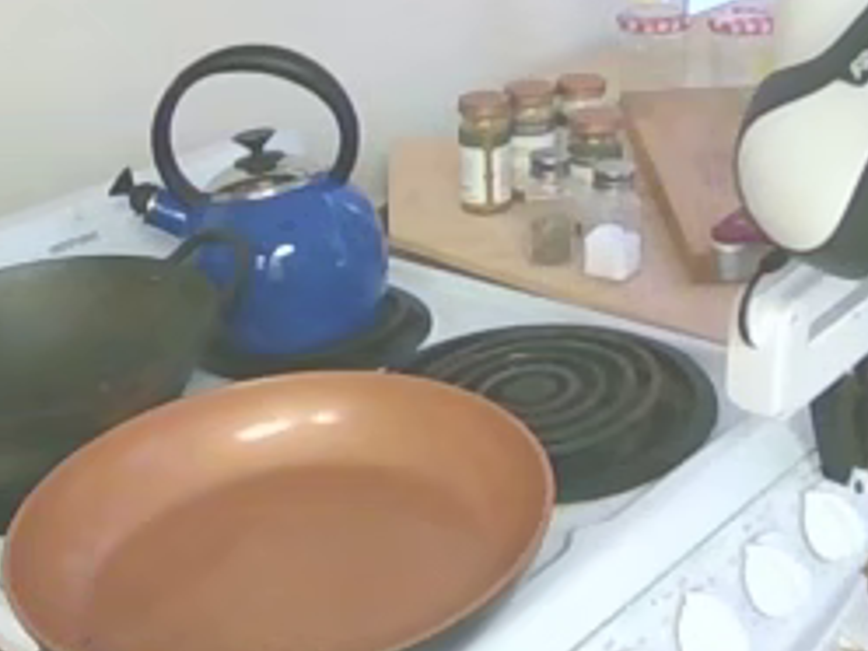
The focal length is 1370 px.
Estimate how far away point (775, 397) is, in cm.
73.0
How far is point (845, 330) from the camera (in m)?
0.760
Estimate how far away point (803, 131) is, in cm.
59.1
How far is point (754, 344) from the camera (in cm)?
72.9
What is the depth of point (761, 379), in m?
0.732
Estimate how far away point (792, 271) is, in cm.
73.3
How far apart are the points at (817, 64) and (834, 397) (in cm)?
28.4
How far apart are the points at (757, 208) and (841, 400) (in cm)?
22.7
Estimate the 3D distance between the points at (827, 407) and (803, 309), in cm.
11.9
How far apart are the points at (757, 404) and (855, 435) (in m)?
0.117
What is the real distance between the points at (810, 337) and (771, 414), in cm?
4.7
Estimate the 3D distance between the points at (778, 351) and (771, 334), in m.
0.010
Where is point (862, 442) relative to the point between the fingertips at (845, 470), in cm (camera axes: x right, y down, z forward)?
0.4, -2.0, -1.8
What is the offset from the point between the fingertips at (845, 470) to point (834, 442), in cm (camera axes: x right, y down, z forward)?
-1.3, -2.0, -2.1
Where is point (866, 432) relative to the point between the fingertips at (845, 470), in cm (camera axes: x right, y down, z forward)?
0.6, -2.7, -2.1
